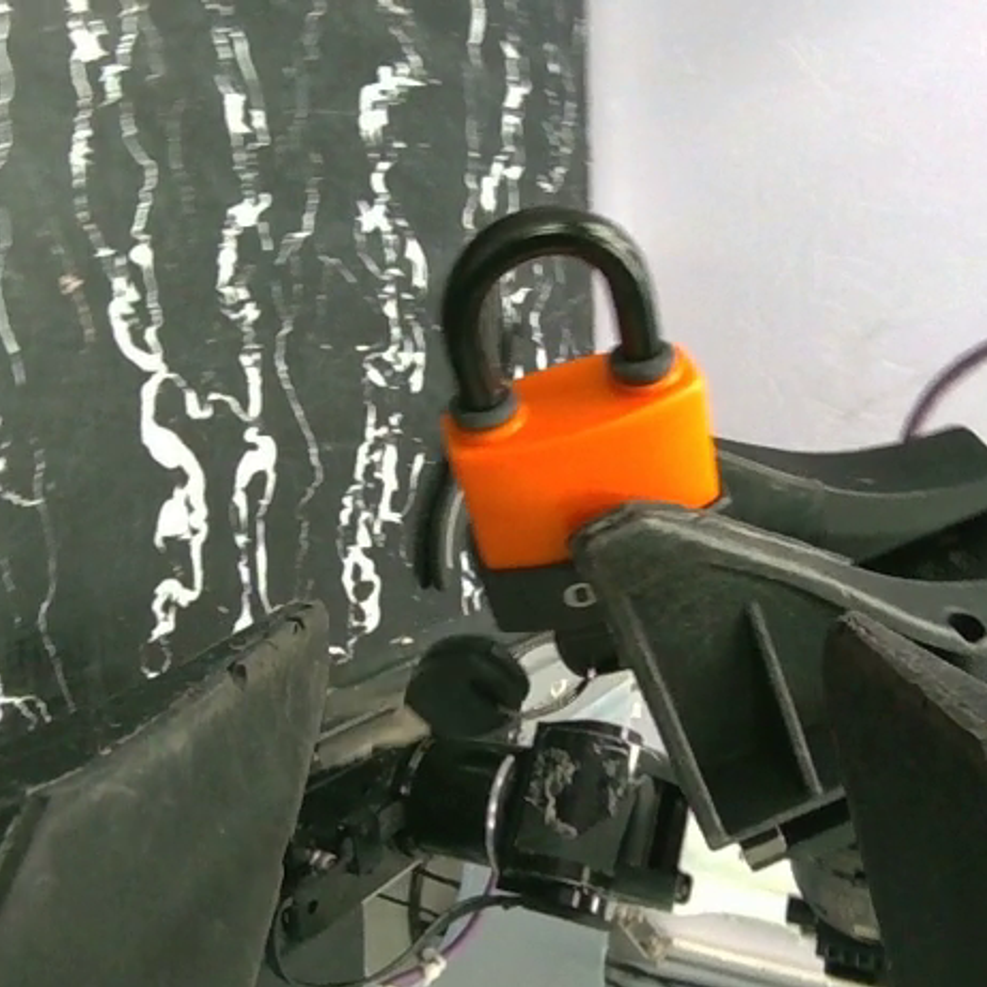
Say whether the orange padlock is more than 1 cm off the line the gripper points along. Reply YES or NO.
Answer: YES
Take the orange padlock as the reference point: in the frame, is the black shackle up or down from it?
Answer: up
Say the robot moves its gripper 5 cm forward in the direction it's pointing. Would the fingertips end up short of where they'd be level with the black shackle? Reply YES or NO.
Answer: NO
